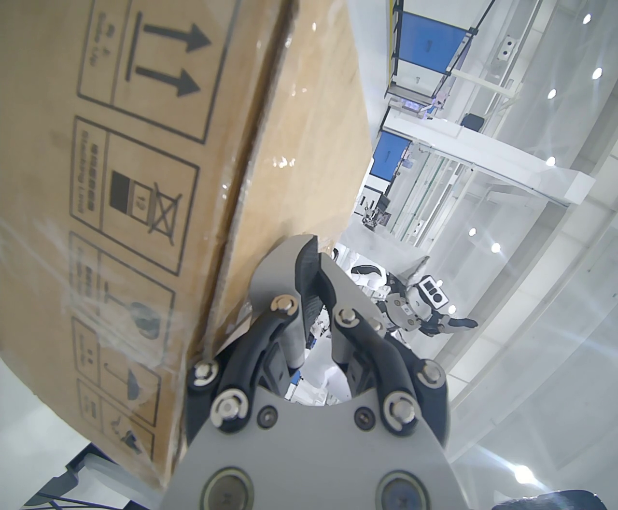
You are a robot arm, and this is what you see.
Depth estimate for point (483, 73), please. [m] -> about 4.35 m
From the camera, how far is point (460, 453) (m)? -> about 4.57 m
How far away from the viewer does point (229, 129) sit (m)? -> about 0.05 m
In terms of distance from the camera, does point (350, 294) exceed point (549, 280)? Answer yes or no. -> no
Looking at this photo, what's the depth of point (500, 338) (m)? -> about 4.54 m
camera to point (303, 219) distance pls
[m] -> about 0.13 m
